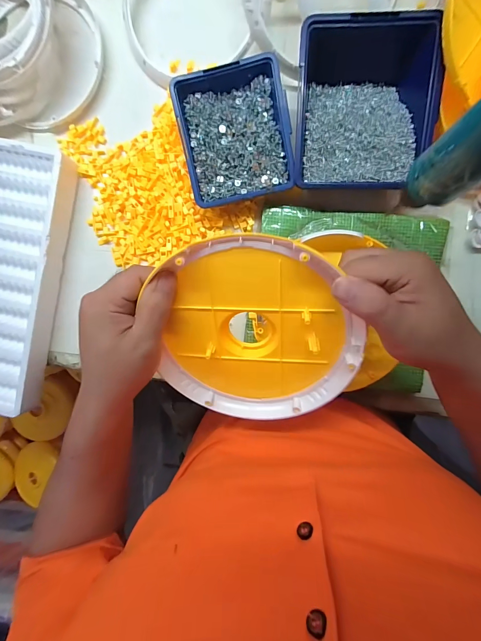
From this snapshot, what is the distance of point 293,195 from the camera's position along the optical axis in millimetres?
394

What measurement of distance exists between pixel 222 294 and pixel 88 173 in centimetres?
30.6

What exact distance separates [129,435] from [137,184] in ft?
1.011

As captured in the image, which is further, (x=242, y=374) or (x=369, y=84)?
(x=369, y=84)

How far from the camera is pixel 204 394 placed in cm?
30.6

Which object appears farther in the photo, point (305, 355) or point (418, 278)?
point (305, 355)

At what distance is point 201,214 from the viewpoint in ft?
1.280

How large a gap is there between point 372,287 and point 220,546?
0.207 m

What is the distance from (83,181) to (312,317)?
0.373 metres

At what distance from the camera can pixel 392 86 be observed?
372 mm

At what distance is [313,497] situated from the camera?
0.229 metres

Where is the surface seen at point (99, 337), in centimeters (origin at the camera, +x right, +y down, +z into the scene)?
(-10.7, 1.3, 22.9)

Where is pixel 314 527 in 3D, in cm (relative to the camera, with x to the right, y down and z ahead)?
(5.0, 14.0, 20.4)

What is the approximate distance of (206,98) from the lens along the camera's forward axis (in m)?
0.350

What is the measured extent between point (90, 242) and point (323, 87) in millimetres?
369

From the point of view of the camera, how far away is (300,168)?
34.3 cm

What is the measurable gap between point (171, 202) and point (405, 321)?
31.3 centimetres

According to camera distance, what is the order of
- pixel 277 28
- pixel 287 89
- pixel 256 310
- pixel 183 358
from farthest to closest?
pixel 277 28, pixel 287 89, pixel 183 358, pixel 256 310

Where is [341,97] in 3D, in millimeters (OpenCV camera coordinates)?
(119, -263, 356)

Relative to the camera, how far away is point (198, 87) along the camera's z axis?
346 mm

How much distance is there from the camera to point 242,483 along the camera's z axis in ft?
0.868

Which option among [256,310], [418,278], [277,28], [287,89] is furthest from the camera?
[277,28]
